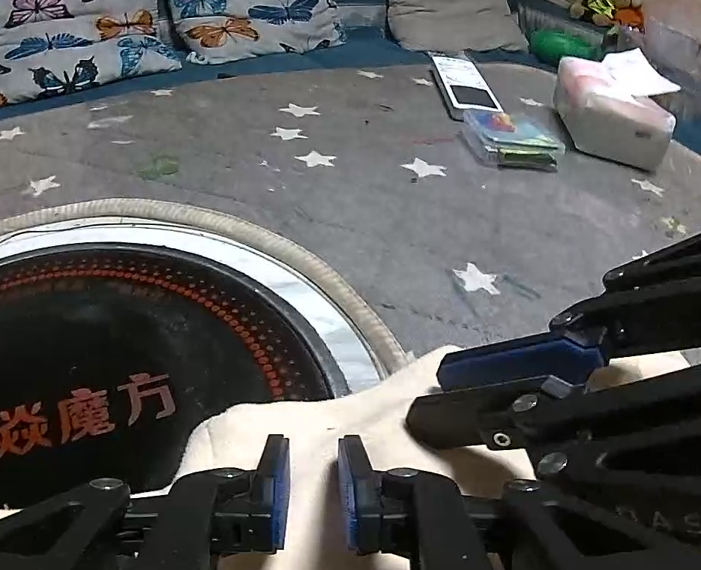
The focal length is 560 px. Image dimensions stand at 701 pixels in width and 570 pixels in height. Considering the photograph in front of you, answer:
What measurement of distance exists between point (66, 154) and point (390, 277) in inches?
9.66

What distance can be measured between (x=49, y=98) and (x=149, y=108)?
1.145m

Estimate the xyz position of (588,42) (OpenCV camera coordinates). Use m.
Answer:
(0.972, -0.986, 1.962)

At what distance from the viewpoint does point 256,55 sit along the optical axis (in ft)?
5.490

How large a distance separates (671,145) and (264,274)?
1.519 feet

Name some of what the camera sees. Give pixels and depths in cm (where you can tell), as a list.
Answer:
- black round cooktop [69,387]: 19.5 cm
- cream-white cloth [369,424]
- tissue pack [616,117]: 40.2 cm
- card box [515,139]: 38.2 cm
- grey star-print cover [346,177]: 34.0 cm

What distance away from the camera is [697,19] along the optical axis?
1700 mm

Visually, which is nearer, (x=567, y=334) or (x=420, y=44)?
(x=567, y=334)

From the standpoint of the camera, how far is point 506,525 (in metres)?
0.091

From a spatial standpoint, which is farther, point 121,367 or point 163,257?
point 163,257

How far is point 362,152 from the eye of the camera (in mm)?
374

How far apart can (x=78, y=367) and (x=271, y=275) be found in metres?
0.100

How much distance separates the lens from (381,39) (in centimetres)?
203.0

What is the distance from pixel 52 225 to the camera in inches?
10.87

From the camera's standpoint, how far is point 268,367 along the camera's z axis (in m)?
0.217

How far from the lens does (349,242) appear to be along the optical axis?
28.4 centimetres

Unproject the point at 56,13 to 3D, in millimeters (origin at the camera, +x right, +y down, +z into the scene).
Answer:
(-878, -847, 1387)

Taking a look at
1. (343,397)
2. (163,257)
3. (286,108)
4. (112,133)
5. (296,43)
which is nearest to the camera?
(343,397)
